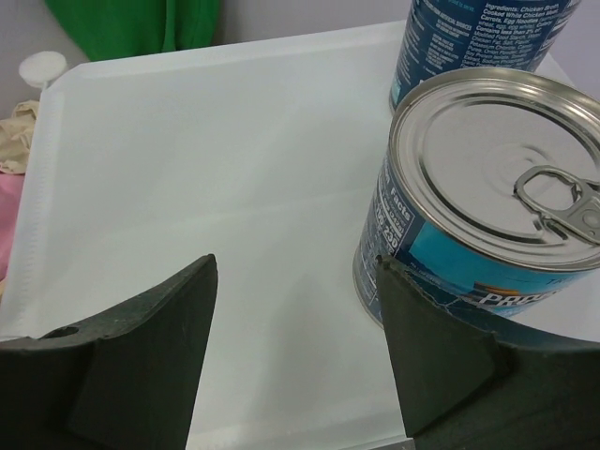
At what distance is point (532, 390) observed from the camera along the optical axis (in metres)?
0.053

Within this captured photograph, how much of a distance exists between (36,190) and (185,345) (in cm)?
19.9

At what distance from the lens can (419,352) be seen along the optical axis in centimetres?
9.7

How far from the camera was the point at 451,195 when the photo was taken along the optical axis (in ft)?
0.376

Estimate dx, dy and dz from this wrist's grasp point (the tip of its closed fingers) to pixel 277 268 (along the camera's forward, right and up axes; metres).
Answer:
(0.066, -0.012, -0.008)

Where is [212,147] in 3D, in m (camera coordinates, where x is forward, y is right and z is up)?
(0.257, -0.061, 0.055)

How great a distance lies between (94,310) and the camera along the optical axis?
0.663 feet

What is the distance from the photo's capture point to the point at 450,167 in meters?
0.120

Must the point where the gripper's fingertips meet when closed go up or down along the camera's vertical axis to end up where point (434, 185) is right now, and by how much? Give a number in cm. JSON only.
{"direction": "up", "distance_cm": 3.0}

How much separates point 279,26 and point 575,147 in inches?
20.70

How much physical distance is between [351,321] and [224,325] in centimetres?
6.9

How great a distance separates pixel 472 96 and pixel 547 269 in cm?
6.8

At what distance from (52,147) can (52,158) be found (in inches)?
0.41

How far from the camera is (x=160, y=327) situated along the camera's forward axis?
90 millimetres

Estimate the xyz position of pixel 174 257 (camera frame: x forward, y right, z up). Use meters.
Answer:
(0.218, -0.075, -0.019)

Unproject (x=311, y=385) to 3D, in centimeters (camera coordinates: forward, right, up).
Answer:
(18.4, 0.6, -8.0)

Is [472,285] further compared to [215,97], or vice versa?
[215,97]

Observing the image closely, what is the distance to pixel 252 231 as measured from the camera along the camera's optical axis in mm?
227

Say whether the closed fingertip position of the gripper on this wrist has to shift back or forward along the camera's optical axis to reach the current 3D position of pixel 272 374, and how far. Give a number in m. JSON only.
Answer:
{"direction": "forward", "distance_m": 0.037}

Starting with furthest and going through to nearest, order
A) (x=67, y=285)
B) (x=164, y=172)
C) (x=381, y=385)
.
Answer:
1. (x=164, y=172)
2. (x=67, y=285)
3. (x=381, y=385)

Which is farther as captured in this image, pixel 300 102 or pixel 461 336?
pixel 300 102

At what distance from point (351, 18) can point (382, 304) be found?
0.444m

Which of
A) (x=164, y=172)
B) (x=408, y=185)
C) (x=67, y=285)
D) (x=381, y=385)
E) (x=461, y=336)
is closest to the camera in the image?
(x=461, y=336)

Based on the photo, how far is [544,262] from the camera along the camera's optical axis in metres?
0.104

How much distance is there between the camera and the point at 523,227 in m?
0.109

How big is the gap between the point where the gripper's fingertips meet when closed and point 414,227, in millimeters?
52

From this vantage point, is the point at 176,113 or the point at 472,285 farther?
the point at 176,113
